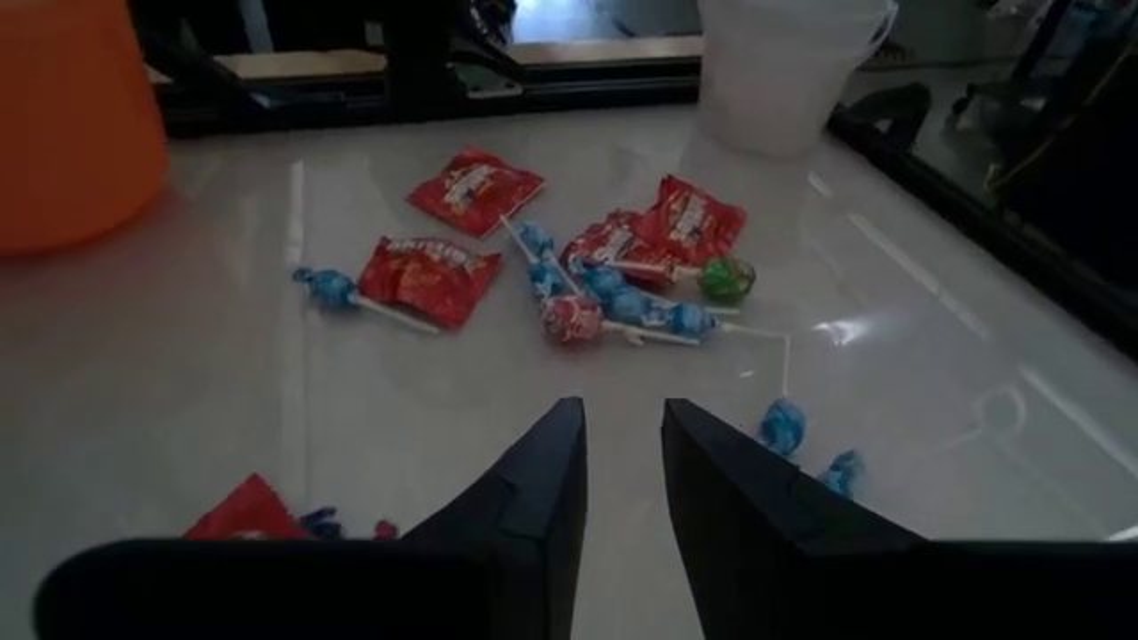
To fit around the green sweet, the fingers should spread three centimetres.
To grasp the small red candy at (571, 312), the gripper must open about three centimetres.
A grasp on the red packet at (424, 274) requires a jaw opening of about seven centimetres.
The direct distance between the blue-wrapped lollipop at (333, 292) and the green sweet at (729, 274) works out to twenty-three centimetres.
